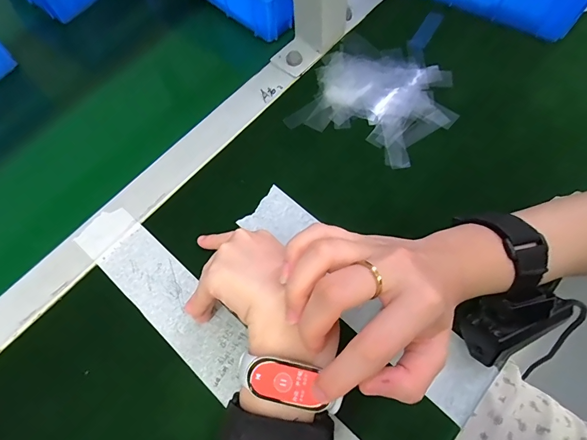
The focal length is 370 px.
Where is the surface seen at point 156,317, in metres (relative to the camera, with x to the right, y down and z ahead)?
(-0.115, 0.082, 0.307)

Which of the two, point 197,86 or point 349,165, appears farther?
point 197,86

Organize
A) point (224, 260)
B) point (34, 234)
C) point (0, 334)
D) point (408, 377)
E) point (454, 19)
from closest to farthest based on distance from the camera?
point (408, 377), point (224, 260), point (0, 334), point (454, 19), point (34, 234)

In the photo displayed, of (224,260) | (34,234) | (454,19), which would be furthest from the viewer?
(34,234)

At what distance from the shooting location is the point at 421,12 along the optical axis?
0.458 metres

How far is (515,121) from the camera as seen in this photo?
405mm

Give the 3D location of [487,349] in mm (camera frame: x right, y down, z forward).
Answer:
(131, 88, 254)

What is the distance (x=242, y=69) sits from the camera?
0.521 m

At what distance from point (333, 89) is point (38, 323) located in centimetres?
35.4

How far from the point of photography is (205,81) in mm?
546

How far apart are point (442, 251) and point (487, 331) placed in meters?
0.067

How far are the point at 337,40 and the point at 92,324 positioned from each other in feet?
1.230

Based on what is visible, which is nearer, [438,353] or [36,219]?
[438,353]

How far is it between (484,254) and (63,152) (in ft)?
1.885

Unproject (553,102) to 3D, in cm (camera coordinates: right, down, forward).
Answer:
(26.2, -11.8, 38.6)

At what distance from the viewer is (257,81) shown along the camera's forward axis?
40.2cm

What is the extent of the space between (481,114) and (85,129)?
53.4 cm

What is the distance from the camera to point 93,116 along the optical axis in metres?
0.550

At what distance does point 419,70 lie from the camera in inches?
15.61

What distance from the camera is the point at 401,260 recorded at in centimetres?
18.8

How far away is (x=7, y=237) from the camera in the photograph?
52.7cm

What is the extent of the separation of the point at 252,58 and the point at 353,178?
0.260 metres

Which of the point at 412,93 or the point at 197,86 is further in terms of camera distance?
the point at 197,86
